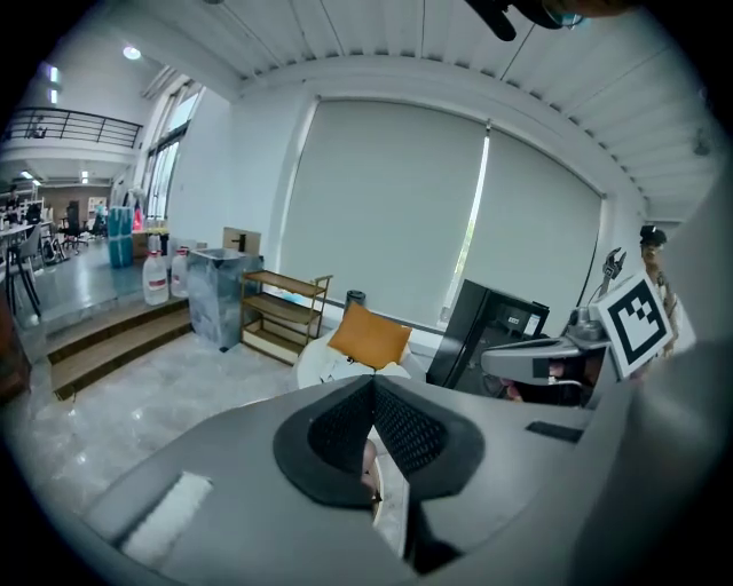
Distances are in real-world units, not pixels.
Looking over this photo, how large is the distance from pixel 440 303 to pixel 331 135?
195.4 cm

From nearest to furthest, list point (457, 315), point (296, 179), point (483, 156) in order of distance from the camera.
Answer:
point (457, 315) < point (483, 156) < point (296, 179)

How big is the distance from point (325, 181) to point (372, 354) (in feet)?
5.198

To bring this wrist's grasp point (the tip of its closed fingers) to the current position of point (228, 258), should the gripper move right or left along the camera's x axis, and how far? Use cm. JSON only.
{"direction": "left", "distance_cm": 108.6}

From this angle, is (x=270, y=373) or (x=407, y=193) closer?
(x=270, y=373)

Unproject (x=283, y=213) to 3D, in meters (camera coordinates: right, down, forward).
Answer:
(-0.857, -0.776, 1.557)

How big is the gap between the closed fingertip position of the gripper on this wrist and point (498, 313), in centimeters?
85.4

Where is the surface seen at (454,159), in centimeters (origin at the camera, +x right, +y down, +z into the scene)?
(75.7, -116.2, 122.7)

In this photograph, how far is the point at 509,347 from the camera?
167mm

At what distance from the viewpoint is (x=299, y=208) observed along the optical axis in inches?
61.40

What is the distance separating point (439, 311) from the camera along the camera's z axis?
5.151ft

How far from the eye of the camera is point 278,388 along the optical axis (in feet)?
3.526

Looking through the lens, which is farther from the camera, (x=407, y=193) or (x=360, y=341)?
(x=407, y=193)

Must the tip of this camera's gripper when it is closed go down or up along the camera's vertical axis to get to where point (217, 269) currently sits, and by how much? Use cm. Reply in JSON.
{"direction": "up", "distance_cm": 20.4}

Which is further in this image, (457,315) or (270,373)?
(270,373)

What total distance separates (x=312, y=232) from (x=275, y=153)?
876 mm

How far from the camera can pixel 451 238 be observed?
1401mm

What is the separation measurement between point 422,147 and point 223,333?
2355 mm

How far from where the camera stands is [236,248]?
4.735 feet

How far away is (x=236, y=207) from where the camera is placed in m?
1.457

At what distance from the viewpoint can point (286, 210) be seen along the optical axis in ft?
5.141

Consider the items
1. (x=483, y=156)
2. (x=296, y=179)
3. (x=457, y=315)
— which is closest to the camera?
(x=457, y=315)

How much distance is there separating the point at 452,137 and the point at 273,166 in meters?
1.687

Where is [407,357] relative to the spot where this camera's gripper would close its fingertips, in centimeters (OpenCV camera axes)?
(28.7, 46.5, 115.0)

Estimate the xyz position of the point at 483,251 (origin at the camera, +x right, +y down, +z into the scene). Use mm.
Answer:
(1025, -349, 1358)

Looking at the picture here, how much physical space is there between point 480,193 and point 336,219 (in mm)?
1328

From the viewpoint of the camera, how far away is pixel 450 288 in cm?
150.3
